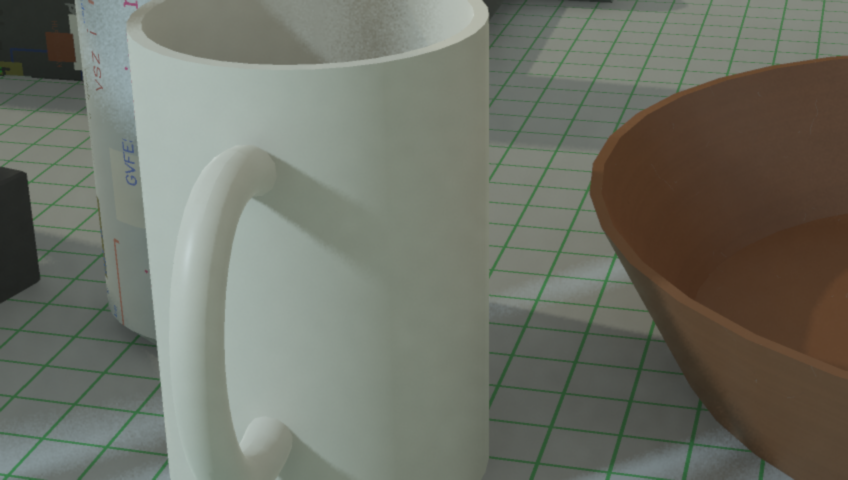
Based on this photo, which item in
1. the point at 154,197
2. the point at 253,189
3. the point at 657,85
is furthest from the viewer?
the point at 657,85

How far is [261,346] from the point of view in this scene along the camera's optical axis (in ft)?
1.02

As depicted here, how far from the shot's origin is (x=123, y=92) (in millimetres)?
378

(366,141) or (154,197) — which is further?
(154,197)

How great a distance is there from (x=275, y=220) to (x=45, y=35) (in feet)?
1.14

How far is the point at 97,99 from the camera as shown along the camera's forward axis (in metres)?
0.39

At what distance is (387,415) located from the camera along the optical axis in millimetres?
320

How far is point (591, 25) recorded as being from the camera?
2.235 ft

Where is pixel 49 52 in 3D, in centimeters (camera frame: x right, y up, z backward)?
(-14.8, 7.4, -61.9)

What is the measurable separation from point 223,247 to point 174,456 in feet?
0.28

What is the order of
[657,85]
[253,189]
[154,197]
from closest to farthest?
1. [253,189]
2. [154,197]
3. [657,85]

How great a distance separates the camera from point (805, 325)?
409 millimetres

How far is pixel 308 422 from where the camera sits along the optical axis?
317 millimetres

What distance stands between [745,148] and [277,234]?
20.7 cm

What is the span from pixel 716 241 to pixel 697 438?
9.4 cm

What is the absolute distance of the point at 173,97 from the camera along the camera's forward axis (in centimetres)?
29.9

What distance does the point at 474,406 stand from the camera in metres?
0.34

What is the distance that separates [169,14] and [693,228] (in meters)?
0.17

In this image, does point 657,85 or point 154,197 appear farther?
point 657,85

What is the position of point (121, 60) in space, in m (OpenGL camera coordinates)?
(-0.072, 0.043, -0.375)

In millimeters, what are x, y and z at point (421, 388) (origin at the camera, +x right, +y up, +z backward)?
(-1, -31, -322)

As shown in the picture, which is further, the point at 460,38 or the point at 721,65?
the point at 721,65

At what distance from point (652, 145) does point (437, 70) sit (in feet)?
0.49
